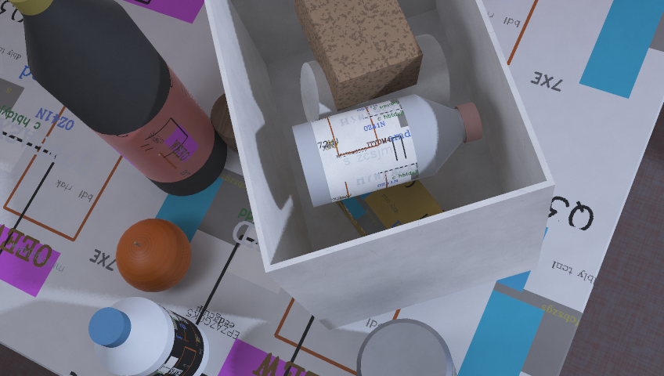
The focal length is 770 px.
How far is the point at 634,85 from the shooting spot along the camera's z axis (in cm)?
74.6

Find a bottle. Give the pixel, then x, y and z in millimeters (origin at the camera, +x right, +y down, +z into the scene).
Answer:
(380, 146), at (36, -31, 573)

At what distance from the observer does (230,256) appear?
2.509ft

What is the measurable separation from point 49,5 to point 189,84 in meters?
0.311

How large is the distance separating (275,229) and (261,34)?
27.3cm

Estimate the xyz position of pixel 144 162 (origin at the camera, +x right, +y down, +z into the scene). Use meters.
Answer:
(-0.174, -0.024, 0.713)

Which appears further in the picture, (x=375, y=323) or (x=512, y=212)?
(x=375, y=323)

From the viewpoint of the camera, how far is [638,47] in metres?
0.759

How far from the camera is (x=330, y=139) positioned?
1.888 ft

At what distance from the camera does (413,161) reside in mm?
580

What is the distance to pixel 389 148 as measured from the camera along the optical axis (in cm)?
57.4

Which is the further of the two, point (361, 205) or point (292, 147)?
point (292, 147)

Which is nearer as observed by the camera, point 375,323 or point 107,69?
point 107,69

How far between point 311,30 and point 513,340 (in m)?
0.324

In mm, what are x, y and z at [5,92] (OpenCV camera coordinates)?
(-377, -111, 889)

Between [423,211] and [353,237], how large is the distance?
107 millimetres

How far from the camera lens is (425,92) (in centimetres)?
65.1

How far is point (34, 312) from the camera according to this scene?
78.4 cm
